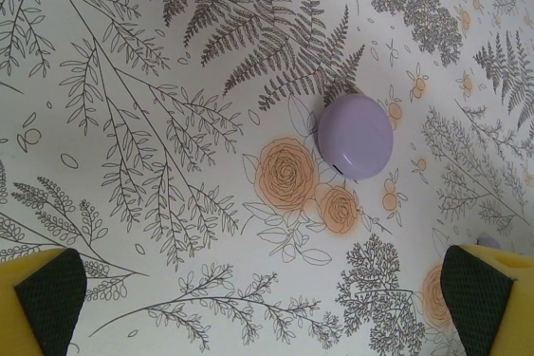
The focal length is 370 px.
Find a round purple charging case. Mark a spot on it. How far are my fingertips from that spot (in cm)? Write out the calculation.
Where the fingertips would meet: at (262, 264), depth ≈ 9.4 cm
Round purple charging case: at (354, 130), depth ≈ 20.2 cm
Ahead = object depth - fingertip depth = 20.2 - 9.4 = 10.8 cm
Right of the fingertips ≈ 5.2 cm
Down from the fingertips ≈ -3.3 cm
Straight-line distance = √(ahead² + right² + down²) = √(10.8² + 5.2² + (-3.3)²) = 12.4 cm
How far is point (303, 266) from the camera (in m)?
0.20
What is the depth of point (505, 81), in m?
0.33
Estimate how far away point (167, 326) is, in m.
0.16
